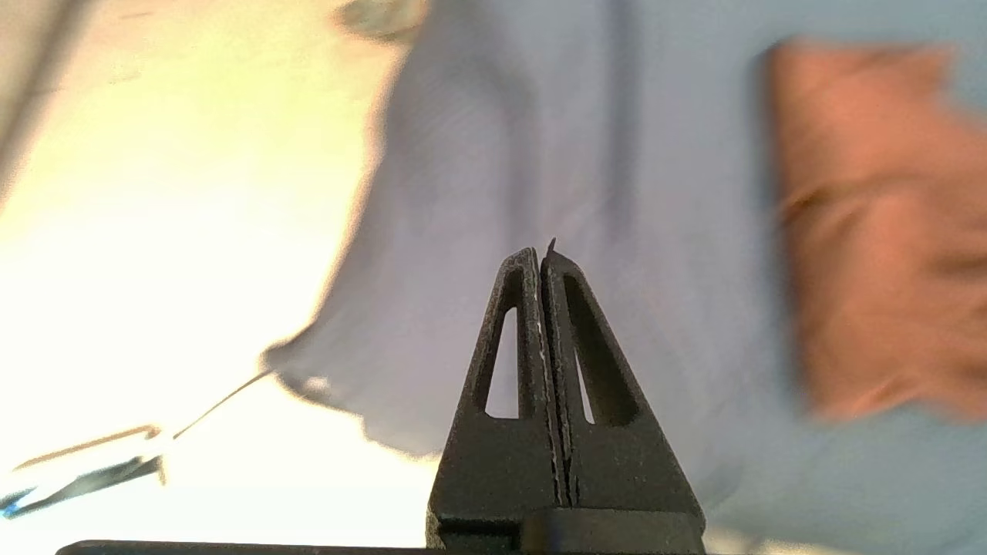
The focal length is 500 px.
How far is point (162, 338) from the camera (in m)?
0.893
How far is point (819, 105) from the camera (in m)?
0.363
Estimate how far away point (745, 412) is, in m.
0.372
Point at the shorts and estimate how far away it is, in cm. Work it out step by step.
Location: (878, 230)
Endpoints: (876, 45), (876, 412)
Size in the image = 412 - 45 = 367 px
Physical size ≈ 28.2 cm
Depth = focal length × physical size / size in the image = 500 × 28.2 / 367 = 38.4 cm
